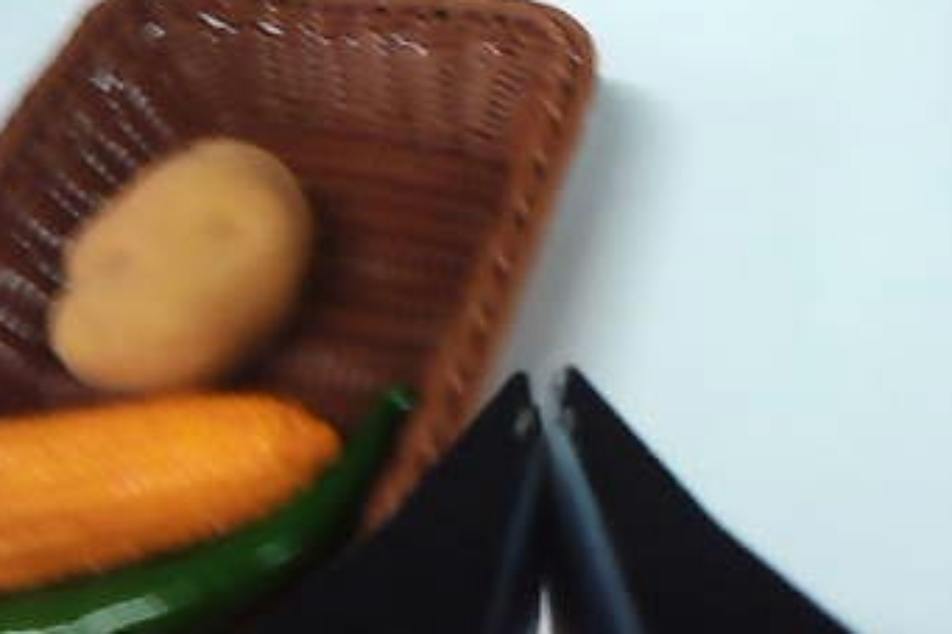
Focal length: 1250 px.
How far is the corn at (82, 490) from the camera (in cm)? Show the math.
Physical span ~ 4.4 cm
Edges: (72, 412), (93, 570)
Span in pixels = sqrt((93 - 72)**2 + (570 - 412)**2) = 159 px
Distance from the camera = focal length * physical span / span in pixels = 1250 * 4.4 / 159 = 34.6 cm
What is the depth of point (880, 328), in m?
0.414
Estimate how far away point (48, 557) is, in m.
0.344
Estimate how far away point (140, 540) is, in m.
0.346
